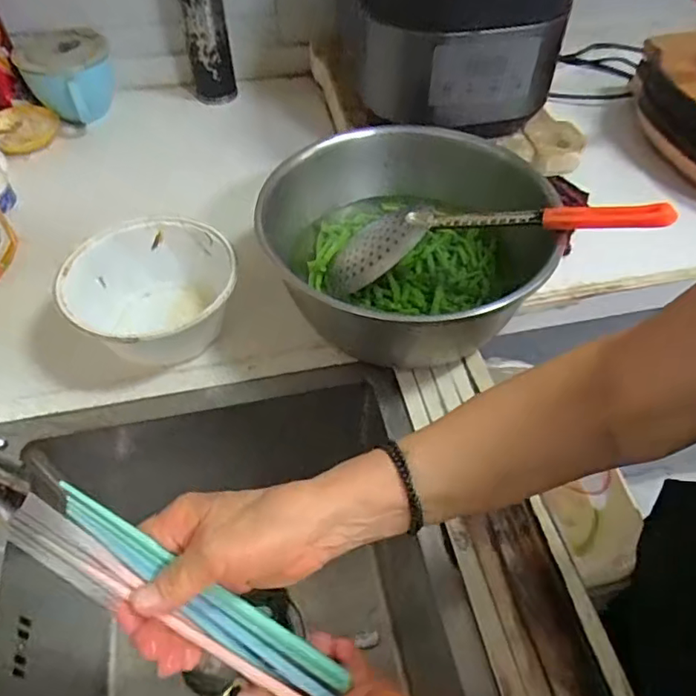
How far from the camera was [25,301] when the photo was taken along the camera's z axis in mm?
635

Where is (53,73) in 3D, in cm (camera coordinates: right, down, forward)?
(-40.4, -37.8, 79.2)

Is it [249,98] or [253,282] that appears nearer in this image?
[253,282]

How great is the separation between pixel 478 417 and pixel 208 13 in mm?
741

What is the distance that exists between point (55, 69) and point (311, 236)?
46.9 cm

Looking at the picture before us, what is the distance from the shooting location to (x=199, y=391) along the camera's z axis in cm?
55.9

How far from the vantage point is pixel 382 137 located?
61.8 cm

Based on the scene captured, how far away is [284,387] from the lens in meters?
0.56

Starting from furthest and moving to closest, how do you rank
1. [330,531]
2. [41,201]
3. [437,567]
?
[41,201] > [437,567] > [330,531]

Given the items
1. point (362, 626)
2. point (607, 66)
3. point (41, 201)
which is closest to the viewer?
point (362, 626)

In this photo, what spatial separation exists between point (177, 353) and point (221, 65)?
52.0 centimetres

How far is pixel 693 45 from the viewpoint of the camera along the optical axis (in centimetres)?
82.9

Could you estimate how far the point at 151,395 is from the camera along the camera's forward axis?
55.3 cm

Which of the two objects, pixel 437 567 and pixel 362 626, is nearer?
pixel 437 567

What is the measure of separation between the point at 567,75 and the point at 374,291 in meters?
0.66

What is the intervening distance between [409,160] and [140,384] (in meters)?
0.38

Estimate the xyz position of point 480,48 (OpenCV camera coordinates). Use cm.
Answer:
(15.1, -34.0, 63.7)

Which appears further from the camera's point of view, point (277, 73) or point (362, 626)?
point (277, 73)

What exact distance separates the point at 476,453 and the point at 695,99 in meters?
0.70

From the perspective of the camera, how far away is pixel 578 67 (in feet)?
3.23

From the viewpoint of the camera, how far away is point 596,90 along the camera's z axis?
0.92 meters

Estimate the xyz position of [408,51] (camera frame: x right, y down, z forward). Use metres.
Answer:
(0.069, -0.339, 0.644)

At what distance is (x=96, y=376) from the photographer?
22.33 inches
